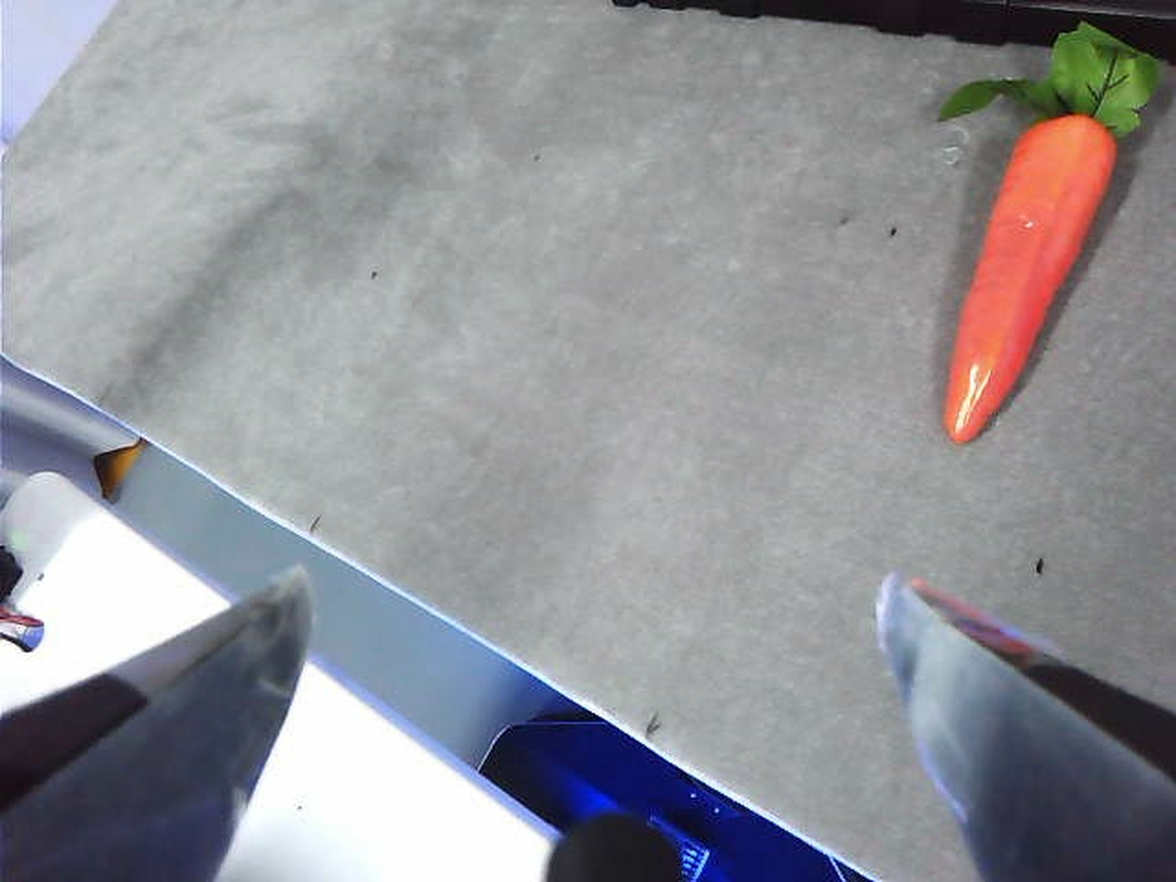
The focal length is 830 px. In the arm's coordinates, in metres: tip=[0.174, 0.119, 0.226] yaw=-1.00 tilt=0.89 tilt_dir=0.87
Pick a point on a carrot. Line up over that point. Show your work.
Carrot: at (1096, 90)
Spot straight below the gripper: (789, 753)
Offset right in the picture ≈ 0.155 m
Offset up in the picture ≈ 0.249 m
Picture right, in the arm's axes = (cos(yaw), sin(yaw)) = (cos(-1.00), sin(-1.00)) = (0.540, -0.841)
Picture up, in the arm's axes = (-sin(yaw), cos(yaw)) = (0.841, 0.540)
Move = offset right * picture right + offset up * picture up = 0.155 * (0.540, -0.841) + 0.249 * (0.841, 0.540) = (0.293, 0.004) m
Target = tip + move = (0.174, 0.119) + (0.293, 0.004) = (0.467, 0.123) m
Length of the move = sqrt(0.293^2 + 0.004^2) = 0.293 m
Lined up already (within 0.02 m)? 0.293 >= 0.02, so no
